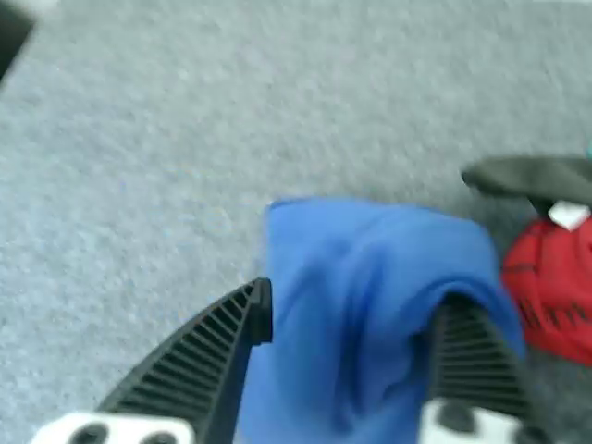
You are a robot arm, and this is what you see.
how far away is the point at (489,385) from the point at (539,36)
In centimeters, please. Use a full sentence.
Measured in 3D, the distance from the point at (539,36) to the point at (489,385) is 36.3 centimetres.

How far off is the point at (513,187) from the point at (581,314) (centimeters)? Use a full sentence.
The direct distance between the point at (581,314) and the point at (513,187) works out to 8.1 centimetres.

Say how far the point at (352,37) is from the point at (358,49). In centimeters, please. Use a full sentence.
The point at (352,37) and the point at (358,49) are 1.6 centimetres apart.

Which of the two, the point at (358,49) or the point at (513,187), is further from the camera? Use a full sentence.
Out of the point at (358,49) and the point at (513,187), the one further from the camera is the point at (358,49).

What's the camera depth reading for the point at (539,36) (centimeters)? Tell me briefly.
The point at (539,36) sits 34.9 centimetres from the camera.

Can you tell how far the point at (489,385) is from the camera (centimeters)? Use a full sentence.
The distance between the lens and the point at (489,385) is 8.6 centimetres.

Camera-to-point at (352,37) range (centimeters)? Tell me briefly.
The depth of the point at (352,37) is 38.0 centimetres.

